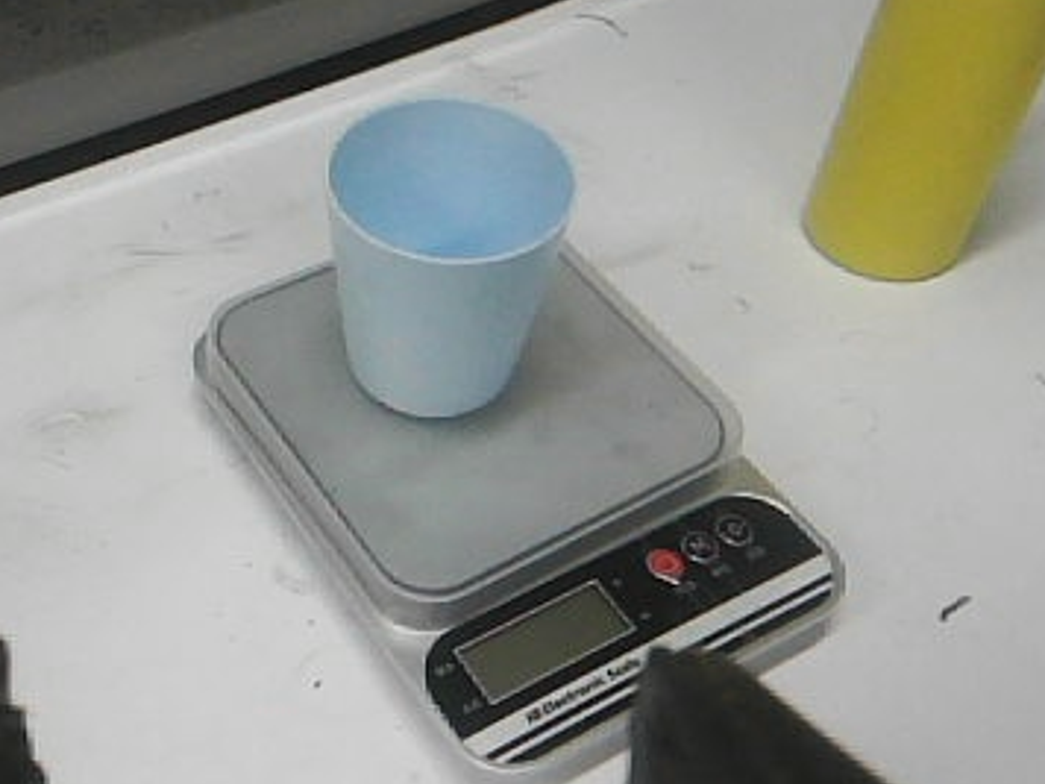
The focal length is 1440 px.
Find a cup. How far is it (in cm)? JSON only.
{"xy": [447, 192], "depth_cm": 46.1}
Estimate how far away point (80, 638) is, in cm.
45.6
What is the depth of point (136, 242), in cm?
57.8
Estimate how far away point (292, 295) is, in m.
0.507
